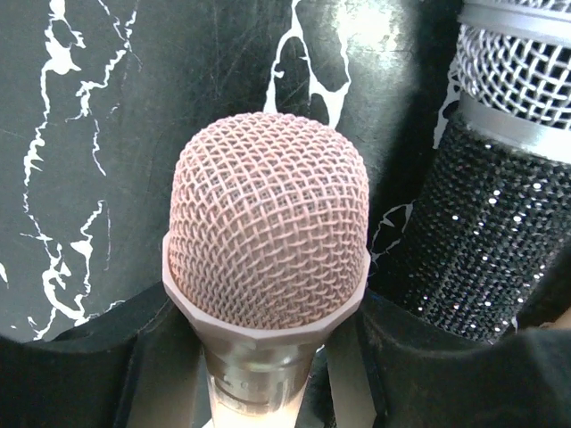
Suppose the rose-gold microphone at pixel (267, 259) is centered in the frame; which way should the camera turn to center the black glitter microphone at pixel (556, 57) instead, left or right?
=> right
Which side of the rose-gold microphone at pixel (267, 259) is the black glitter microphone at pixel (556, 57) on, left or right?
=> right
